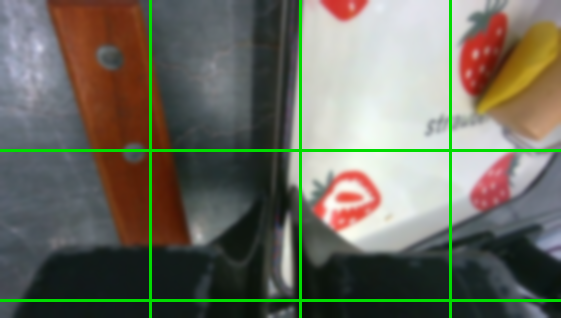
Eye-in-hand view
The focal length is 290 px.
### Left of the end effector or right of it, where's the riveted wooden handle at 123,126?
left

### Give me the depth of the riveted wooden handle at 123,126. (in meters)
0.091 meters

